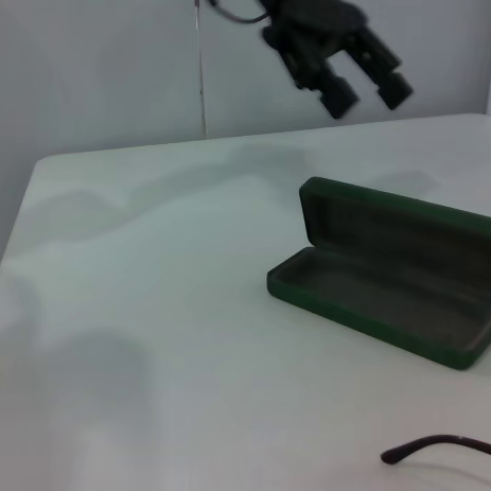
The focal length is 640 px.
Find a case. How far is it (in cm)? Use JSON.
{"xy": [416, 274], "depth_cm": 49.9}
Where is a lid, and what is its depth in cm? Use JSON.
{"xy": [461, 251], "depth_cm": 46.0}
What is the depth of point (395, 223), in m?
0.48
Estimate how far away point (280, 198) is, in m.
0.69
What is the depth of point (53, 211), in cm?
68.3
